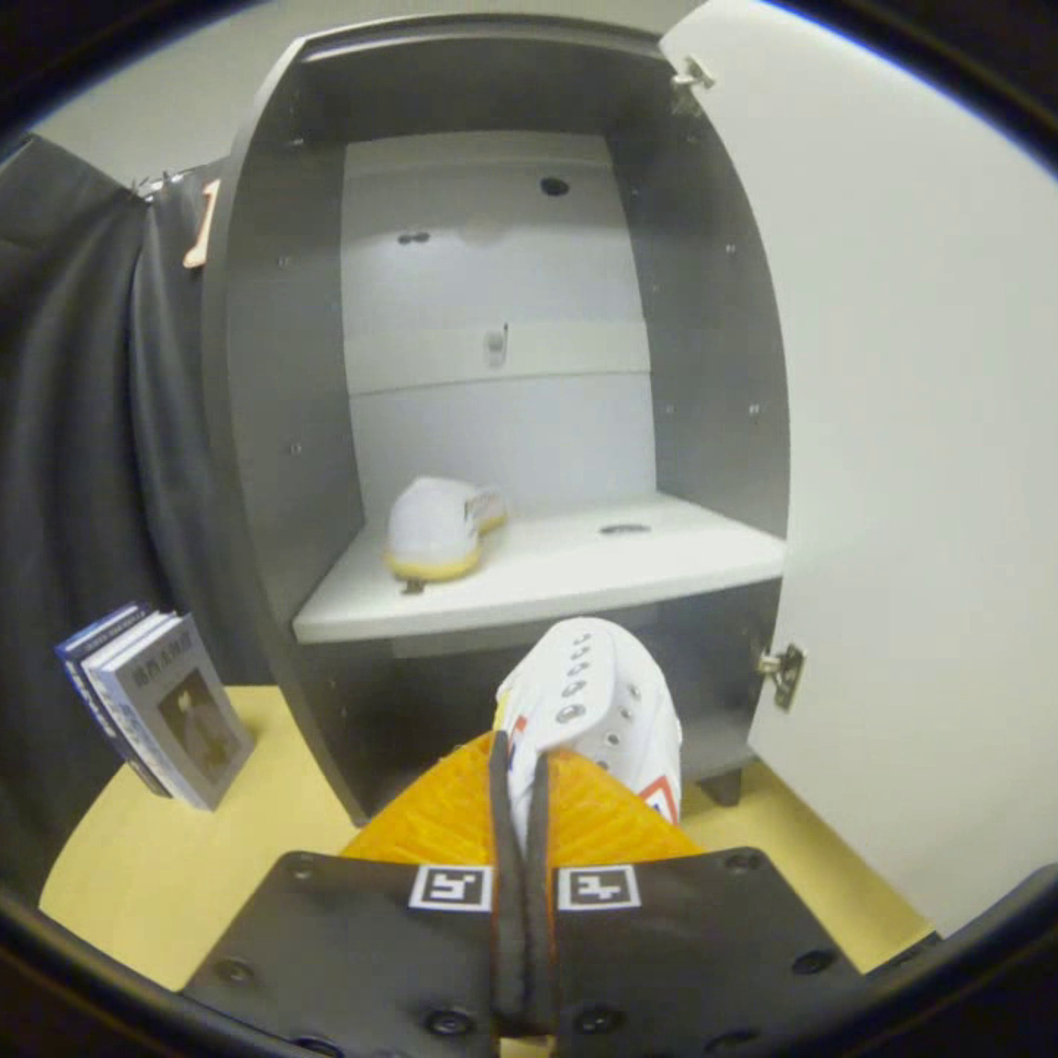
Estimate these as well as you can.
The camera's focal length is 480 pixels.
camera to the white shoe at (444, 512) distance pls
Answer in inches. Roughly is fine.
about 12 in
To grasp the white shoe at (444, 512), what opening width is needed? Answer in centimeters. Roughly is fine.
about 6 cm
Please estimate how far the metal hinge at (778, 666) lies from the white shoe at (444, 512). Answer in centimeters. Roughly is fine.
about 27 cm
